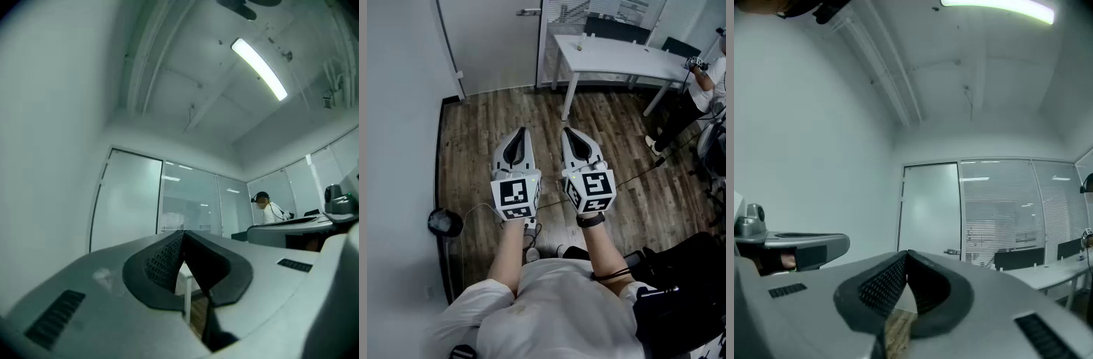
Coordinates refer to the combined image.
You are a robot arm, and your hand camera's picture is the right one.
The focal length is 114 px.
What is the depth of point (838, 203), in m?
1.030
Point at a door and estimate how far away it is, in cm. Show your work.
Position in the image: (927, 211)
Endpoints: (900, 210), (960, 210)
Apparent size = 960 − 900 = 60 px
True size ≈ 90.4 cm
Depth = focal length × true size / apparent size = 114 × 90.4 / 60 = 171.8 cm
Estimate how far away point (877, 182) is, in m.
1.671
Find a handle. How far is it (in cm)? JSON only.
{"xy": [951, 251], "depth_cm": 139.8}
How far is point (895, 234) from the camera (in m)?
1.666
